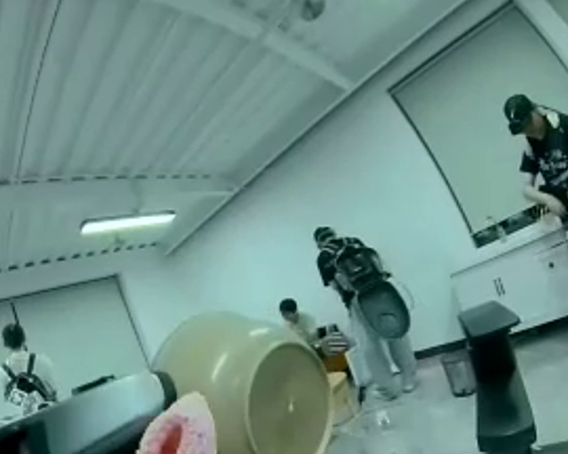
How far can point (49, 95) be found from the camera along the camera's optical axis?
1778 millimetres

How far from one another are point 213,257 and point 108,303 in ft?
5.922

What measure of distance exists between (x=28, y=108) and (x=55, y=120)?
27.2 centimetres

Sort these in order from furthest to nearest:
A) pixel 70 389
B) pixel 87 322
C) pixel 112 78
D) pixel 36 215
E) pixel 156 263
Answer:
pixel 156 263 > pixel 87 322 > pixel 70 389 > pixel 36 215 > pixel 112 78

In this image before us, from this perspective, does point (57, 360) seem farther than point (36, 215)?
Yes

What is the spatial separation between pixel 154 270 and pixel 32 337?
2264mm

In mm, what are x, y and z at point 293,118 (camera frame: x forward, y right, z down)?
(3804, 138, -1225)

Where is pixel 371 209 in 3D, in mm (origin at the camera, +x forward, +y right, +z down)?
(3602, 921, -200)

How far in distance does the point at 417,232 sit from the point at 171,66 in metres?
2.677

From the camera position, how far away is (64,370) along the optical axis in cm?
327.8

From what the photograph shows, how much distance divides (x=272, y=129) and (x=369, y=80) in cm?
117.4

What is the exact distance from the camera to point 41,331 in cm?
329.1

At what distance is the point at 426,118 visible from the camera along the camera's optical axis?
11.037 feet

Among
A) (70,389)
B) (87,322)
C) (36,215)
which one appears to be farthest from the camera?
(87,322)

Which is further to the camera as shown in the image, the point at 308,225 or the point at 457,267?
the point at 308,225

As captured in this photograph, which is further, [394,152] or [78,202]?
[394,152]

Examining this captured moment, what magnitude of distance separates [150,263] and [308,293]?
2.672m

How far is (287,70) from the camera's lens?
9.997 feet

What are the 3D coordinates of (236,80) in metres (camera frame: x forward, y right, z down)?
(2.818, -0.350, -1.289)

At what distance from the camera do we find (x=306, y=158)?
13.061ft

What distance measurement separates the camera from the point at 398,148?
3.474 metres

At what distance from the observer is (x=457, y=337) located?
10.145 feet

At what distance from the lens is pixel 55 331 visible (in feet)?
11.311
